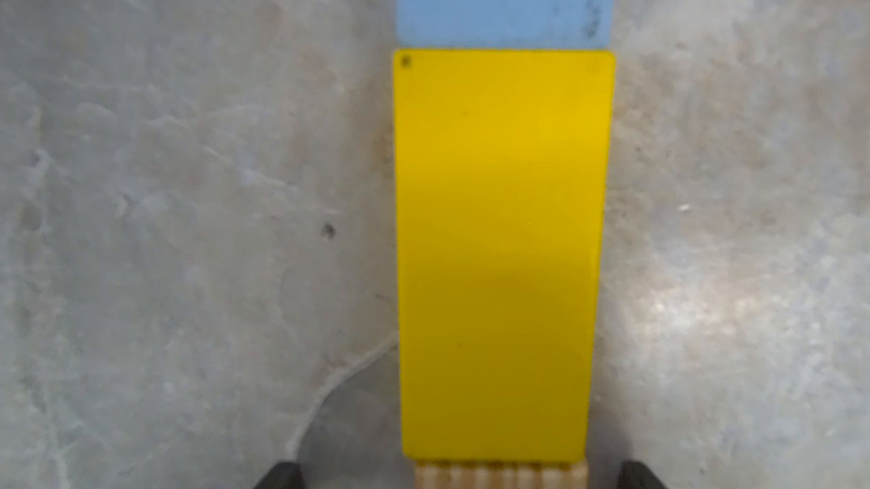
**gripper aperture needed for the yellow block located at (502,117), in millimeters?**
30 mm

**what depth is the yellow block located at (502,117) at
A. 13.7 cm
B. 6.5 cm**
B

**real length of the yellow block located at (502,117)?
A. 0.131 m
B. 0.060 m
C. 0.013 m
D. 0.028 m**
B

